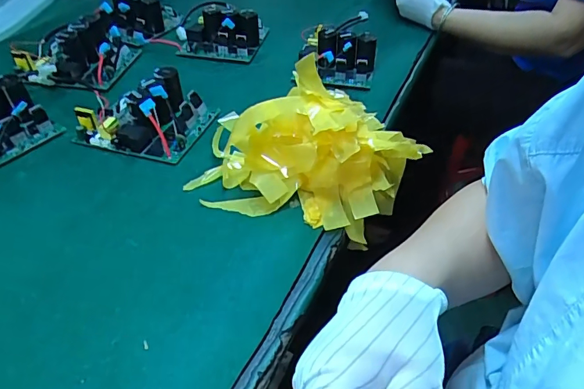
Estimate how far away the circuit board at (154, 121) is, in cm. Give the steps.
Endpoints: (74, 111), (219, 111)
Physical size ≈ 17.9 cm
Size in the image = 219 − 74 = 145 px
Focal length ≈ 450 px
Distance = focal length × physical size ÷ size in the image = 450 × 17.9 ÷ 145 = 55.6 cm
